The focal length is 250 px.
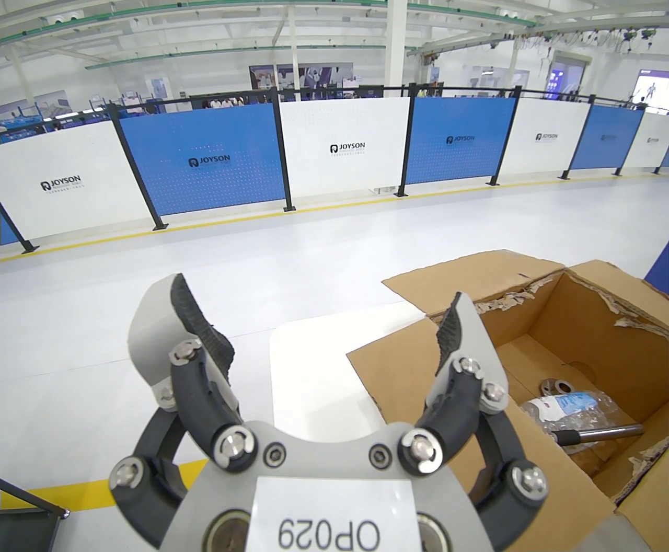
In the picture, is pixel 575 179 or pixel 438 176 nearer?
pixel 438 176

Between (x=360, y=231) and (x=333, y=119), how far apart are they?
1.173 metres

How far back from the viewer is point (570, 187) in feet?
11.424

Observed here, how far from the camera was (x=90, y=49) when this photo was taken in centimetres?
542.2

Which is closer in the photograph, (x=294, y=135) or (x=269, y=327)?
(x=269, y=327)

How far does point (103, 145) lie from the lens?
6.988 ft

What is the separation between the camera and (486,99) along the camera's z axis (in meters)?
2.729

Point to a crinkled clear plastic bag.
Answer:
(570, 406)

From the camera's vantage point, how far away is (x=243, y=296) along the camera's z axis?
64.10 inches

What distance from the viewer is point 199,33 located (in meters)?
5.930

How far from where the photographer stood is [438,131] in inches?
110.12

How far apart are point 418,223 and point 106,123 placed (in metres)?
3.030

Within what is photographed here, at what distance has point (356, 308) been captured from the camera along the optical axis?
1.514 m

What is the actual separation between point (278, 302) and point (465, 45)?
10399 millimetres

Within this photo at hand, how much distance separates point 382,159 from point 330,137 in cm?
65.1

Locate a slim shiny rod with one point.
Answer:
[602, 432]

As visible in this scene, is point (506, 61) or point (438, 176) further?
point (506, 61)

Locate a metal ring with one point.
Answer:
(557, 388)

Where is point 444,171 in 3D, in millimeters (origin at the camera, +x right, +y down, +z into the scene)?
(1499, -1386, 3085)

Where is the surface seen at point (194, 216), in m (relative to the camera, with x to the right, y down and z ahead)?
(-1.454, -0.727, 2.737)
